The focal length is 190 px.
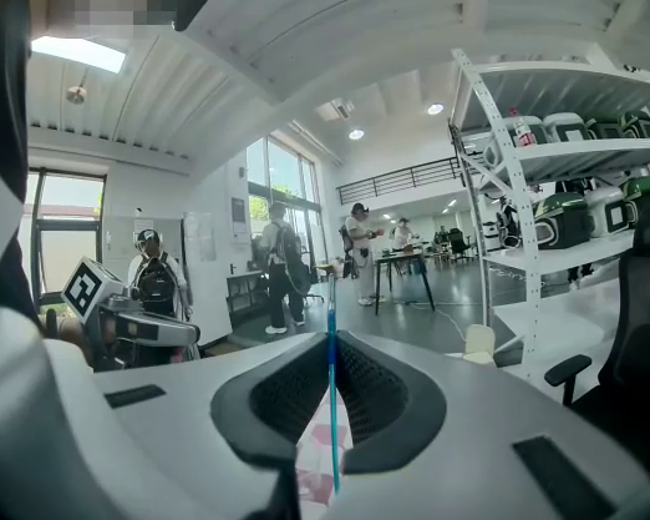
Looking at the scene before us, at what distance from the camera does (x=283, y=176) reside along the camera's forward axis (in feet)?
16.397

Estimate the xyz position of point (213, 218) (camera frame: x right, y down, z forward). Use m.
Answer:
(-1.888, -0.661, 2.876)

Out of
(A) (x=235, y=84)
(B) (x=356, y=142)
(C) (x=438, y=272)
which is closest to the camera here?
(A) (x=235, y=84)

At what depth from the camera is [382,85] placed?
160.17 inches

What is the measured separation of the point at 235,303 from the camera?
3069mm

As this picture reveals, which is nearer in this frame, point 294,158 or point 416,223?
point 294,158

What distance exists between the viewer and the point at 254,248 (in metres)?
3.635

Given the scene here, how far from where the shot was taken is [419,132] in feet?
17.242

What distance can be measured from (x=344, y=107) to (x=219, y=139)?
3.829m

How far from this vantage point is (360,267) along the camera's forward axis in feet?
9.705

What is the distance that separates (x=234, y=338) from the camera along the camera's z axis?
2333 millimetres

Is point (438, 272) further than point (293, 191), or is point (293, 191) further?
point (293, 191)

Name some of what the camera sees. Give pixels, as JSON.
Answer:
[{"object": "thin blue stick", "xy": [333, 404]}]

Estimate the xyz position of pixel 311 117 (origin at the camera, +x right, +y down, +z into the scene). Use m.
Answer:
(-0.438, -4.295, 4.785)

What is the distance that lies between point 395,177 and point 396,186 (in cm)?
31.8

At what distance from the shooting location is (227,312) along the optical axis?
2495 millimetres

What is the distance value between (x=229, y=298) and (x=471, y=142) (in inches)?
316.56

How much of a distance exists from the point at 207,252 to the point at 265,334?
1560mm
